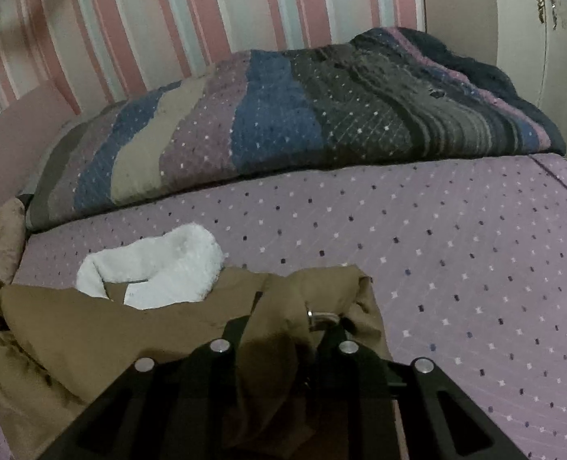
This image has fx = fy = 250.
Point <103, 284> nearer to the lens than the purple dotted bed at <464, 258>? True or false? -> False
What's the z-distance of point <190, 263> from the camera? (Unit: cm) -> Roughly 27.9cm
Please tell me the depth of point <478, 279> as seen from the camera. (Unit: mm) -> Roughly 254mm
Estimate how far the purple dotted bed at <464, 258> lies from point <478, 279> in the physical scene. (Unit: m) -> Roughly 0.037m
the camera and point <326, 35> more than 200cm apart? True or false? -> False
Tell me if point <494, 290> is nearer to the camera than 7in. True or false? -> False
